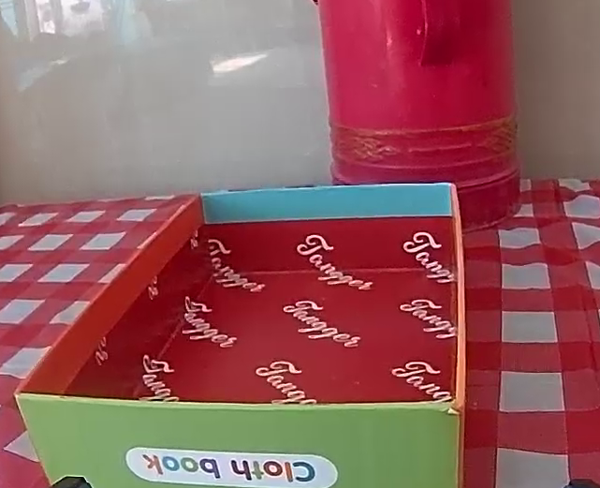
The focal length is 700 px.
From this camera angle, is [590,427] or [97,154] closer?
[590,427]

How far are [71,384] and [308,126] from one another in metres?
0.422

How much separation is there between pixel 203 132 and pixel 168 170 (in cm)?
5.6

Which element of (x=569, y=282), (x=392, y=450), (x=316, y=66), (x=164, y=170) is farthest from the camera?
(x=164, y=170)

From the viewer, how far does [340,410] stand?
21.6cm

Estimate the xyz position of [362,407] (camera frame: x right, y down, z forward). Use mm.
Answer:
(20, 51, 215)

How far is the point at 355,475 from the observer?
8.90 inches

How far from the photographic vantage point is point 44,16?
68.2 cm

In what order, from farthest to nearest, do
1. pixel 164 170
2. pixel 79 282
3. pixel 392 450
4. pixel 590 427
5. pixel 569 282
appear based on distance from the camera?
pixel 164 170
pixel 79 282
pixel 569 282
pixel 590 427
pixel 392 450

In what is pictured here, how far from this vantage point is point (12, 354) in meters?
0.397

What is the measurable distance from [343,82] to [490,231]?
0.152 metres

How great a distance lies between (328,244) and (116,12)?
37.5 cm

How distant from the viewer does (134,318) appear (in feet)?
1.174

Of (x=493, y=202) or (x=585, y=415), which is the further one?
(x=493, y=202)

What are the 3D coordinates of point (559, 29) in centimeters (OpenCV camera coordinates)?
(22.6, -19.4, 57.2)

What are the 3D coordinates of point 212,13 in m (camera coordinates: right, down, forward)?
(-0.084, -0.221, 0.642)

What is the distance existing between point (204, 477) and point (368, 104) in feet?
1.061

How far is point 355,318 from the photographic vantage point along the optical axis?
39.1 centimetres

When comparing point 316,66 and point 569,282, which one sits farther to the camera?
point 316,66

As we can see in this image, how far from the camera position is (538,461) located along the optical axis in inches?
10.29

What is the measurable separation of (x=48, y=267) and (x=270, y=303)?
0.213 meters

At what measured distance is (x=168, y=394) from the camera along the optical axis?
33.8 cm

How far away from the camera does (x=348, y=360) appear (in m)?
0.353
